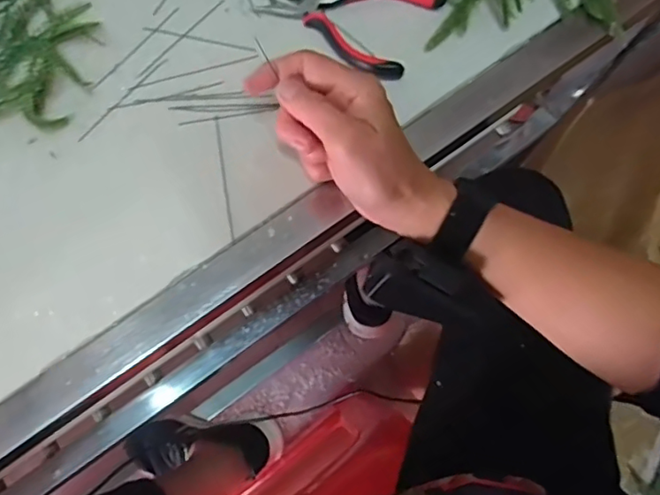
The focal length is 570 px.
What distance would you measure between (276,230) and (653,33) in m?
1.108

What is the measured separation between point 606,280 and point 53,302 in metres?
0.339

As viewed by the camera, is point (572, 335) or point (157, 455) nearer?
point (572, 335)

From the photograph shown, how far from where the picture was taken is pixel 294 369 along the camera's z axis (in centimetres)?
110.6

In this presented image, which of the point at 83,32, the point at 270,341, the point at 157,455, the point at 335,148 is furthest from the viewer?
the point at 270,341

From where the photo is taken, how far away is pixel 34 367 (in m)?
0.344

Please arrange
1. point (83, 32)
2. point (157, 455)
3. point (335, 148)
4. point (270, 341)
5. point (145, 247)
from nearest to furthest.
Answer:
point (335, 148), point (145, 247), point (83, 32), point (157, 455), point (270, 341)

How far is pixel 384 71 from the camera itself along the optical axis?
16.75 inches

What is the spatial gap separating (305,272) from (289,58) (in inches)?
11.56

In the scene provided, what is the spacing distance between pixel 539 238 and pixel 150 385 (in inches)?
15.35

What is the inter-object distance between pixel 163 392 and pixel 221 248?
24.2 centimetres

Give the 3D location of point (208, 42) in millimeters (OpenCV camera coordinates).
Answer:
(-94, -158, 429)

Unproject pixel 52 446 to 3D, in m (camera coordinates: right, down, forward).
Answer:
(-0.274, 0.197, 0.539)

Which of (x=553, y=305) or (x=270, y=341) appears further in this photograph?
(x=270, y=341)

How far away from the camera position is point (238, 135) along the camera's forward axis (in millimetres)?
405

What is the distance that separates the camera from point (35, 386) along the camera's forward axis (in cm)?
34.4

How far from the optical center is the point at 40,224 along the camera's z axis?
1.230 ft

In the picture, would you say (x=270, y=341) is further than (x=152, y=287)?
Yes

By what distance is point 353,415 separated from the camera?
818mm

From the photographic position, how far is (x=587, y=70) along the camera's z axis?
2.046 feet

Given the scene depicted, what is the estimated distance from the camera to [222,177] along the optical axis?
0.397 m

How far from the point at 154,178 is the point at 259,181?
0.075m

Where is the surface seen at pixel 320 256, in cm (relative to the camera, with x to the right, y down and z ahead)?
(-1.3, 1.0, 61.8)
